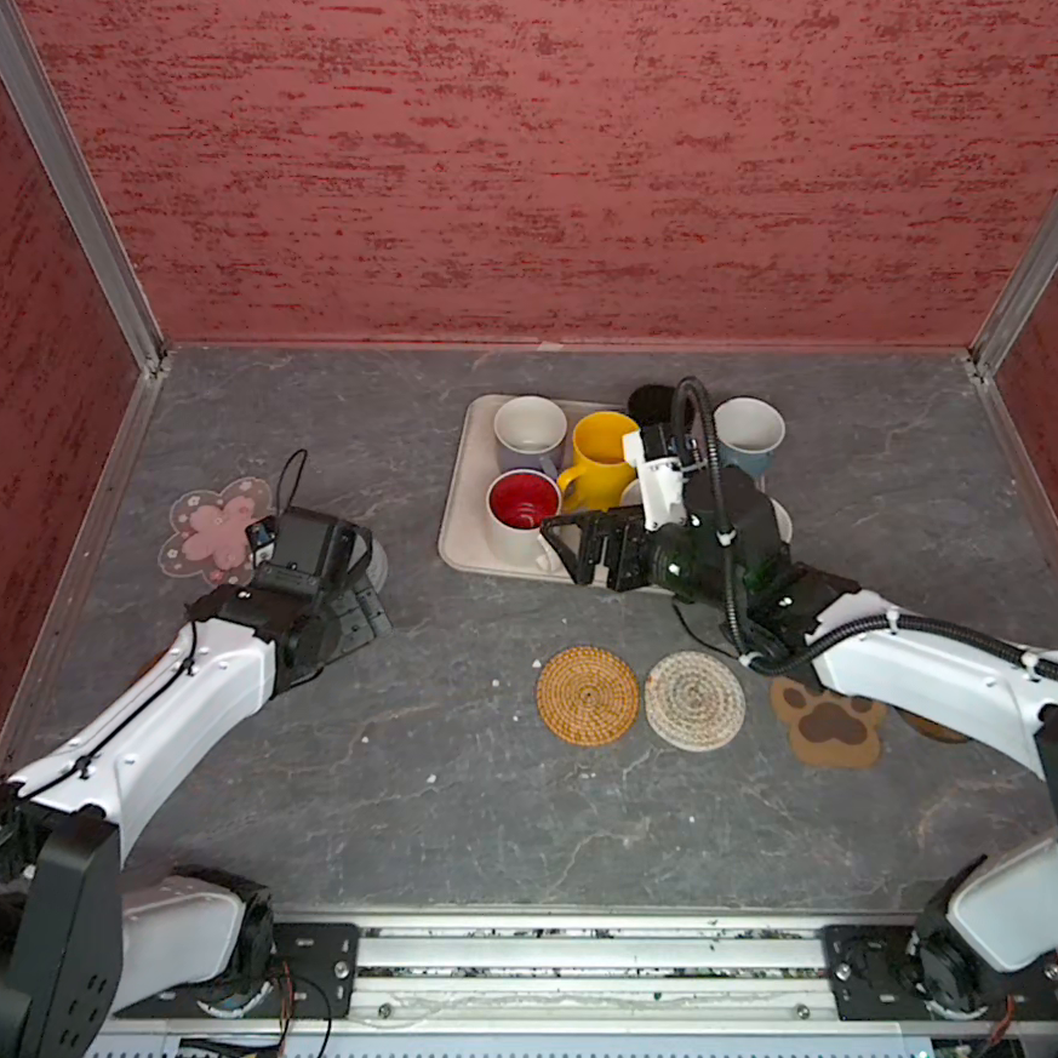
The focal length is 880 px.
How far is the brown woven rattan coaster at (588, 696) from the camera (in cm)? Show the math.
Opposite edges: (552, 731), (623, 660)
True span ≈ 10.6 cm
Apparent span = √((623 - 552)² + (731 - 660)²) = 100 px
Depth = focal length · true span / apparent span = 880 · 10.6 / 100 = 93.3 cm
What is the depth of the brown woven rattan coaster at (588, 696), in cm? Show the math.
Opposite edges: (552, 660), (623, 731)
True span ≈ 10.2 cm
Apparent span = √((623 - 552)² + (731 - 660)²) = 100 px
Depth = focal length · true span / apparent span = 880 · 10.2 / 100 = 89.8 cm
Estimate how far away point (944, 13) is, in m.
0.895
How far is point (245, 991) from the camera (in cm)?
68.1
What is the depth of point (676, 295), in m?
1.196
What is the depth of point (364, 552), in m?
0.754
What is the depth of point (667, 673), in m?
0.932
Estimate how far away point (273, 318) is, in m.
1.238
